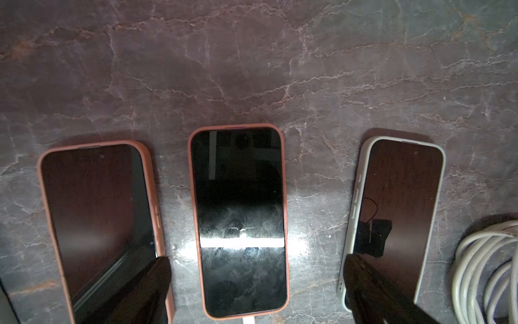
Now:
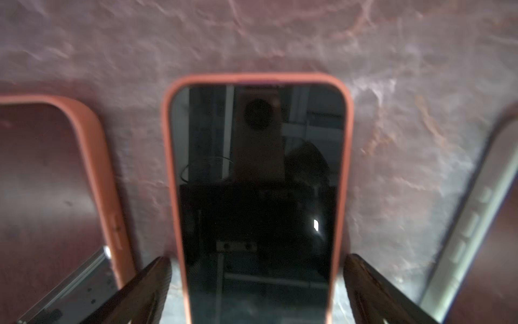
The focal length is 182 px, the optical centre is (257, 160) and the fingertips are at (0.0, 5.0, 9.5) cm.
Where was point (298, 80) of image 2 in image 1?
[255, 126]
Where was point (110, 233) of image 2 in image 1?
[154, 216]
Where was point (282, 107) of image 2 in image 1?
[253, 138]
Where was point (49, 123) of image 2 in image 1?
[122, 154]
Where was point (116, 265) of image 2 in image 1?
[157, 236]
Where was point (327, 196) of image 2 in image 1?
[278, 185]
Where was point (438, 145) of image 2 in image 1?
[334, 154]
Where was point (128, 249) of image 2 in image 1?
[161, 228]
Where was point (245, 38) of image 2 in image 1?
[228, 106]
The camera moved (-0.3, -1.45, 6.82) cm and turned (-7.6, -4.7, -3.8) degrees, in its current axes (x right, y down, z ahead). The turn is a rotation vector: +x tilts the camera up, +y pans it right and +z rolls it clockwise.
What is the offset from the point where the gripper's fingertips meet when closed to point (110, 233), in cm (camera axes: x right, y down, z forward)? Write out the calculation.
Same point in image 1: (154, 216)
Lens distortion: small
With the camera's turn undone = (154, 216) rotated by (7.6, 4.7, 3.8) degrees = (173, 183)
Disparity in x = 173 − 110 = 63 px
Pixels from centre = 173 − 257 = -84 px
Depth = (focal length × move right − pixels from centre × move ahead) ÷ disparity = (182 × (-0.3) − (-84) × 6.82) ÷ 63 = (-54.6 − (-572.88)) ÷ 63 = 518.28 ÷ 63 = 8.2 cm
Right of the camera ≈ -6.6 cm
Down from the camera ≈ 3.1 cm
Offset = (right, down, depth) − fingertips = (-6.6, 3.1, 8.2) − (0.0, 5.0, 9.5) = (-6.6, -1.9, -1.3) cm
Would closing now pinch that exact spot? no
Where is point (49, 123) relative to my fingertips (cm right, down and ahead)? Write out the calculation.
Same point in image 1: (122, 154)
Lens distortion: small
With the camera's turn undone = (122, 154) rotated by (7.6, 4.7, 3.8) degrees = (143, 122)
Disparity in x = 143 − 49 = 94 px
Pixels from centre = 143 − 257 = -114 px
Depth = (focal length × move right − pixels from centre × move ahead) ÷ disparity = (182 × (-0.3) − (-114) × 6.82) ÷ 94 = (-54.6 − (-777.48)) ÷ 94 = 722.88 ÷ 94 = 7.7 cm
Right of the camera = (x − centre x) × depth ÷ focal length = (49 − 257) × 7.7 ÷ 182 = -8.8 cm
Down from the camera = (y − centre y) × depth ÷ focal length = (123 − 160) × 7.7 ÷ 182 = -1.6 cm
Offset = (right, down, depth) − fingertips = (-8.8, -1.6, 7.7) − (0.0, 5.0, 9.5) = (-8.8, -6.6, -1.8) cm
Would closing now pinch that exact spot? no
